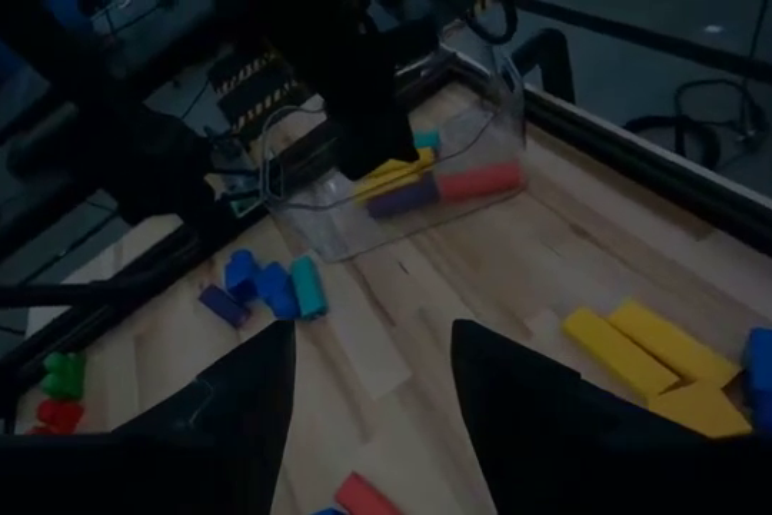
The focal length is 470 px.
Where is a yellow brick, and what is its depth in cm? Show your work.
Location: (654, 334)
Edges: (663, 361), (682, 330)
Span in pixels = √((682 − 663)² + (361 − 330)²) = 36 px
Actual span ≈ 2.5 cm
Depth = focal length × actual span / span in pixels = 470 × 2.5 / 36 = 32.6 cm
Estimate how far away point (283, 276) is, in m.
0.492
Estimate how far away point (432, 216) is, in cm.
48.1
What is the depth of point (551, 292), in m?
0.377
